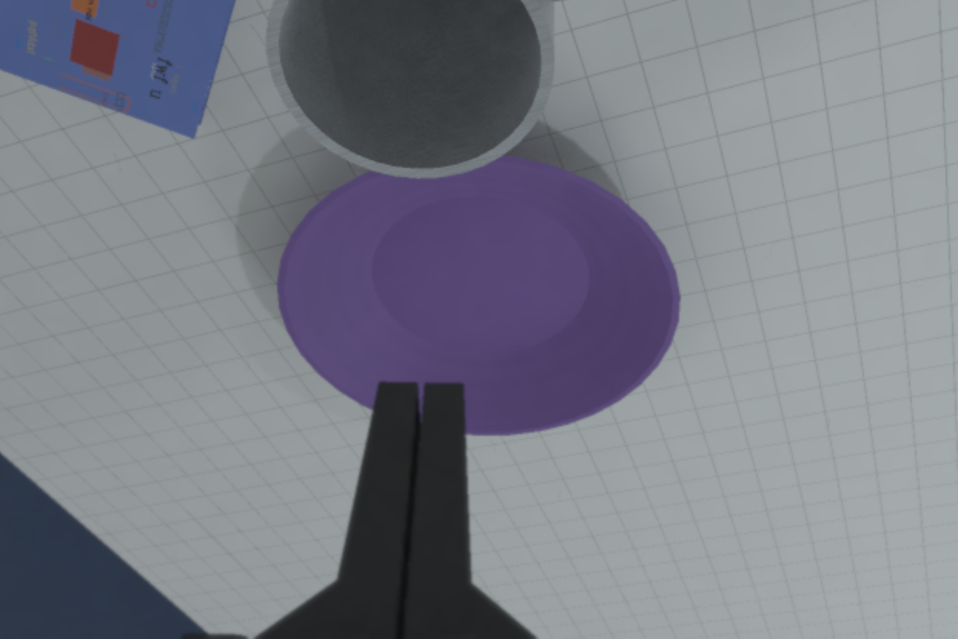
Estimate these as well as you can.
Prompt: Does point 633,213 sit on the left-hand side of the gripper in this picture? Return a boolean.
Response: False

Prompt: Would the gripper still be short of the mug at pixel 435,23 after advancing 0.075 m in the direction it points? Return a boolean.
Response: True

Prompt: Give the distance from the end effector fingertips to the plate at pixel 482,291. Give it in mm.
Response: 272 mm

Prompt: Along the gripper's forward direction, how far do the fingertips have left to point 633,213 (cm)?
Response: 18.3 cm

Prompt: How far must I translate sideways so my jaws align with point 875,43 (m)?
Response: 0.138 m to the right

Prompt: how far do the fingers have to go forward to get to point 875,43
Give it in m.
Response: 0.204 m

